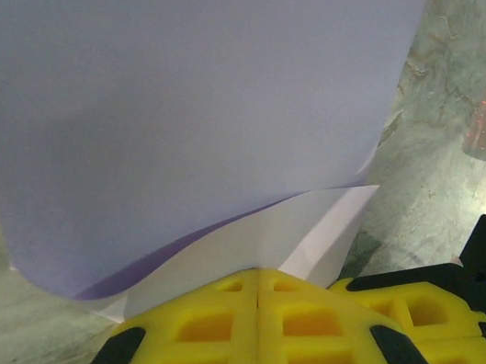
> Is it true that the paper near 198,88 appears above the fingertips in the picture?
yes
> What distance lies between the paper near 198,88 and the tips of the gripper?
0.057m
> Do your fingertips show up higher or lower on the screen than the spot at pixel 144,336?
higher
